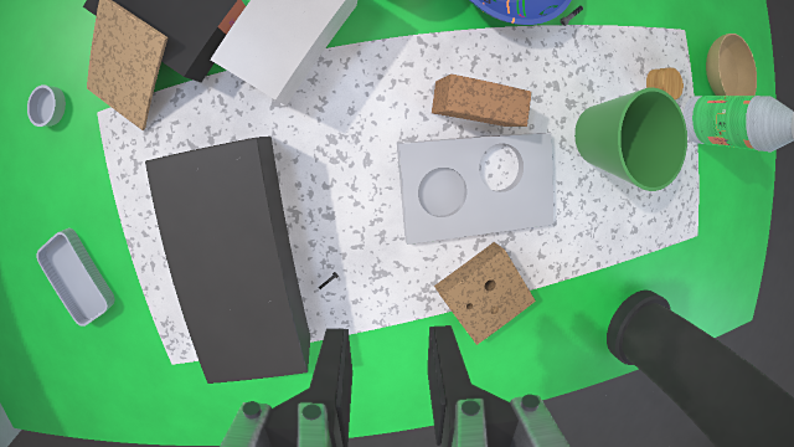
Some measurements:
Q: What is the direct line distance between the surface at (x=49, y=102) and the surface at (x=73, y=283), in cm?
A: 17.5
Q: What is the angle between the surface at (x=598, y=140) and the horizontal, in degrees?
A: 81
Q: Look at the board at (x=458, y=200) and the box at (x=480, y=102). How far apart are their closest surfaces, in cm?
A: 0.7
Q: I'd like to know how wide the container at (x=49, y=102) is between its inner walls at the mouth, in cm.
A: 3.3
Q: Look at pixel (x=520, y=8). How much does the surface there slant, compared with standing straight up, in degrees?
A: 51
